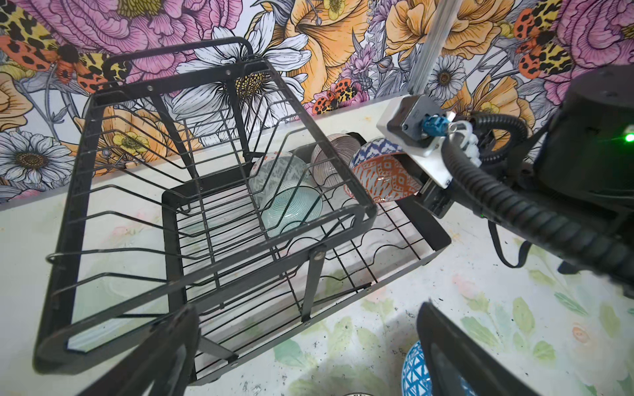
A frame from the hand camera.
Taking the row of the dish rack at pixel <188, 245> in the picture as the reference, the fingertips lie below it.
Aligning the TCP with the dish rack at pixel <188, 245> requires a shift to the left.
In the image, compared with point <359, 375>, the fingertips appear higher.
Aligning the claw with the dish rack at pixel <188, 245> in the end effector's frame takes 21 cm left and 17 cm down.
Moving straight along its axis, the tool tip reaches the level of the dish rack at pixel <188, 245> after 26 cm.
